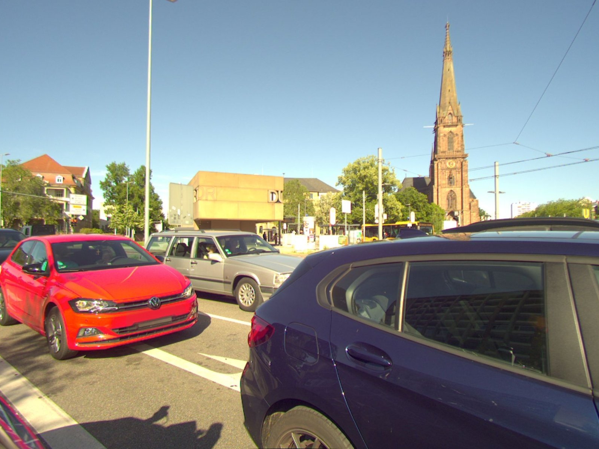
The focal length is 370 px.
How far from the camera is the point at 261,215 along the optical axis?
39785 millimetres

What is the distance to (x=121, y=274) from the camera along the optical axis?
4.72m

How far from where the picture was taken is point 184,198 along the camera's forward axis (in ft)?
49.3

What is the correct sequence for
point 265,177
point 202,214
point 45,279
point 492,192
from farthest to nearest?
1. point 265,177
2. point 202,214
3. point 492,192
4. point 45,279

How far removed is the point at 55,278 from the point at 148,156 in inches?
506

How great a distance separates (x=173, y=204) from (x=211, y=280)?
822 cm

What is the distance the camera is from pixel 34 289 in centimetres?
466

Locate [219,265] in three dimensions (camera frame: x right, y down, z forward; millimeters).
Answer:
(-1525, 751, 7120)

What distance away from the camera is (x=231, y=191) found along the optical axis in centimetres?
3861

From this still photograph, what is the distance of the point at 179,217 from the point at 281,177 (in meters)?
26.6

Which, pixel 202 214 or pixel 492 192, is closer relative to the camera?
pixel 492 192

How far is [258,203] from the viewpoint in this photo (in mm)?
39794

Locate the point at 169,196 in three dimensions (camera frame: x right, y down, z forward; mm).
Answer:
(-5058, -1055, 14415)

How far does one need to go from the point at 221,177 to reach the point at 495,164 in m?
25.1

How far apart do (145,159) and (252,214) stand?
23.4 m

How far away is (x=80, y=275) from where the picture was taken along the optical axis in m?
4.52

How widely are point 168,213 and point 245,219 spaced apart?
24677mm

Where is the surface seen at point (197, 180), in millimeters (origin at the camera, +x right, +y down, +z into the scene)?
(-10394, -4356, 37989)

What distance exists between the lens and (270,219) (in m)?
40.2

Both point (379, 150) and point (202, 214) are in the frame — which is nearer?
point (379, 150)

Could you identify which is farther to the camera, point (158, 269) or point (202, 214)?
point (202, 214)

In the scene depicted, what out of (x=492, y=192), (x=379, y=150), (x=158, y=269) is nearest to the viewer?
(x=158, y=269)

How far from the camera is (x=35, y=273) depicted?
4.70 m
